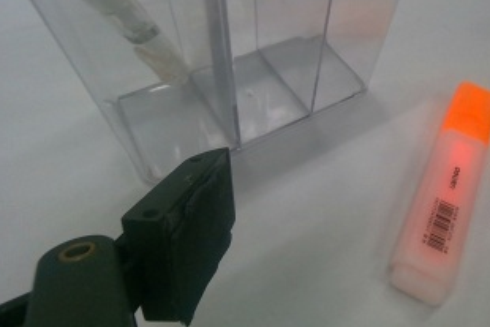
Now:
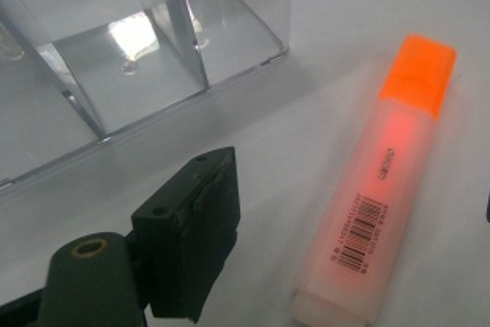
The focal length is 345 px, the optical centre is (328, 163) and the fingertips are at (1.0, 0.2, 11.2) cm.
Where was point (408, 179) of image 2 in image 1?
[471, 189]
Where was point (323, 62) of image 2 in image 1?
[393, 98]
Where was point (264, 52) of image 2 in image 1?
[349, 89]
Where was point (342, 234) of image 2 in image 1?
[428, 225]
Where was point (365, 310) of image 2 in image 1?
[447, 279]
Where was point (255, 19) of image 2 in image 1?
[341, 62]
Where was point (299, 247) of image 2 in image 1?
[389, 236]
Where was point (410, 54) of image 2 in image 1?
[464, 96]
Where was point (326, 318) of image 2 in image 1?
[419, 284]
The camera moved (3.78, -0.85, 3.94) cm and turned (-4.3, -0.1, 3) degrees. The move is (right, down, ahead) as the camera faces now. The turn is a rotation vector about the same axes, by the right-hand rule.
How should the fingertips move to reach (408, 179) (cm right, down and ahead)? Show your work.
In image 1: (471, 189)
Lens distortion: small
Without the rotation = (471, 189) rotated by (4.3, 0.1, -3) degrees = (472, 156)
Shift in x = 472 − 408 = 64 px
Pixels from centre = 472 − 328 = 144 px
Depth = (focal length × move right − pixels from centre × move ahead) ÷ shift = (345 × 3.78 − 144 × 3.94) ÷ 64 = (1304.1 − 567.36) ÷ 64 = 736.74 ÷ 64 = 11.5 cm
Right of the camera = (x − centre x) × depth ÷ focal length = (408 − 328) × 11.5 ÷ 345 = 2.7 cm
Down from the camera = (y − centre y) × depth ÷ focal length = (179 − 163) × 11.5 ÷ 345 = 0.5 cm
From the fingertips = (right, down, depth) − fingertips = (2.7, 0.5, 11.5) − (1.0, 0.2, 11.2) = (1.7, 0.3, 0.3) cm
Between the fingers? yes
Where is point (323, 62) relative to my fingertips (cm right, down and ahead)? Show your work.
In image 1: (393, 98)
Lens distortion: small
Without the rotation = (393, 98) rotated by (4.3, 0.1, -3) degrees = (391, 67)
Shift in x = 391 − 323 = 68 px
Pixels from centre = 391 − 328 = 63 px
Depth = (focal length × move right − pixels from centre × move ahead) ÷ shift = (345 × 3.78 − 63 × 3.94) ÷ 68 = (1304.1 − 248.22) ÷ 68 = 1055.88 ÷ 68 = 15.5 cm
Right of the camera = (x − centre x) × depth ÷ focal length = (323 − 328) × 15.5 ÷ 345 = -0.2 cm
Down from the camera = (y − centre y) × depth ÷ focal length = (62 − 163) × 15.5 ÷ 345 = -4.5 cm
From the fingertips = (right, down, depth) − fingertips = (-0.2, -4.5, 15.5) − (1.0, 0.2, 11.2) = (-1.2, -4.7, 4.3) cm
Between the fingers? no
